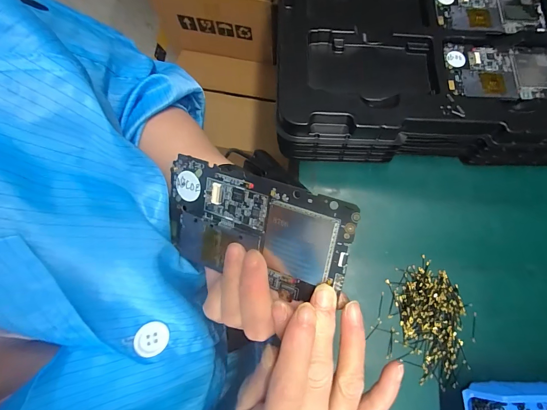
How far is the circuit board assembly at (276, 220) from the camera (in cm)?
18.2
